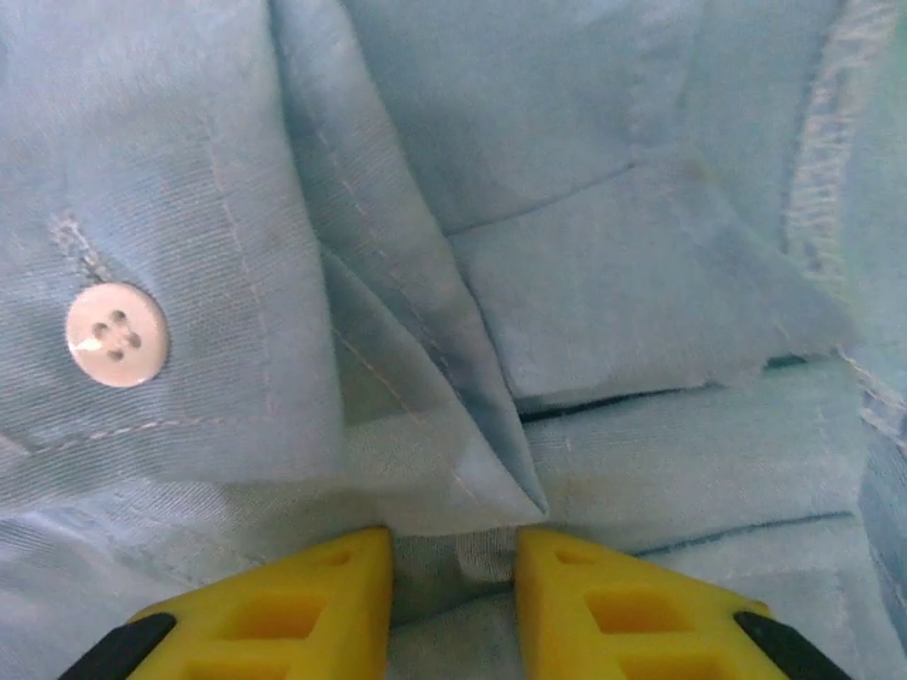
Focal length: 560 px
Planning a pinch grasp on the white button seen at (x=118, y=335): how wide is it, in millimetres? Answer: about 12 millimetres
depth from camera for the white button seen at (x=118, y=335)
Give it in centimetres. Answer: about 7.1 centimetres
